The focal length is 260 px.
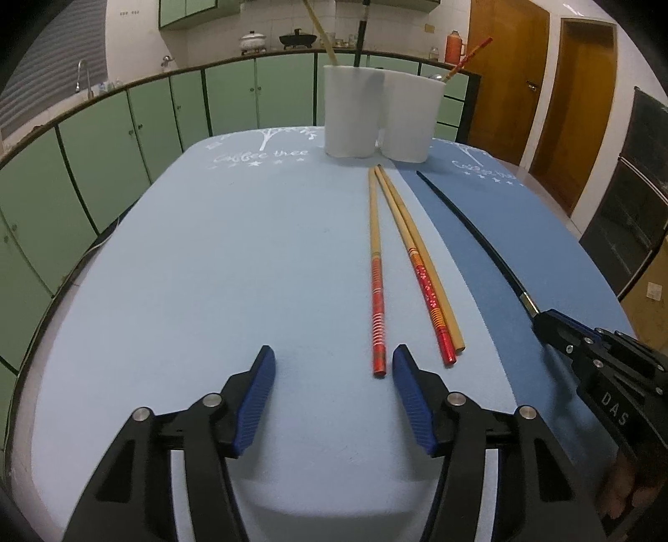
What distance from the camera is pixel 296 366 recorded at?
122mm

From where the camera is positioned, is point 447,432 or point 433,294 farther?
point 433,294

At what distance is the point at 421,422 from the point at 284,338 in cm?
8.4

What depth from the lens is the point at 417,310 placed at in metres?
0.148

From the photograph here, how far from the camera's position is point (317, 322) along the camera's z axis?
0.460ft

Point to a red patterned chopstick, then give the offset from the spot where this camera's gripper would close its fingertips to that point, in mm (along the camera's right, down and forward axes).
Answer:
[425,284], offset (58, -35, 25)

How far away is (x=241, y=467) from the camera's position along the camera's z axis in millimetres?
86

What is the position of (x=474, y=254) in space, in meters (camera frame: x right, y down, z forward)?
(0.115, -0.024, 0.186)

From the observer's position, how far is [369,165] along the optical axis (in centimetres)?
28.4

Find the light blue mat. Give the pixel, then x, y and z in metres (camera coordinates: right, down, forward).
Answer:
(208, 271), at (-0.087, -0.008, 0.162)

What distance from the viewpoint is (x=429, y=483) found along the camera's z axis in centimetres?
8.2

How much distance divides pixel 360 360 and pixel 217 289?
0.099 m

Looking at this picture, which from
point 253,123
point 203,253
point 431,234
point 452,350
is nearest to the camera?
point 452,350

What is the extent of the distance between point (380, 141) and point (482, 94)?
2.442m

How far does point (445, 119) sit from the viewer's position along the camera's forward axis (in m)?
1.497

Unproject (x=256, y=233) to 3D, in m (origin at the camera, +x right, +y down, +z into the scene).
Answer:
(-0.060, -0.039, 0.190)

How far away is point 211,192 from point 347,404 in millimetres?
238

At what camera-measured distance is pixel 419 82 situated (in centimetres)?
21.6

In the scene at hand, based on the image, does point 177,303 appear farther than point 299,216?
No
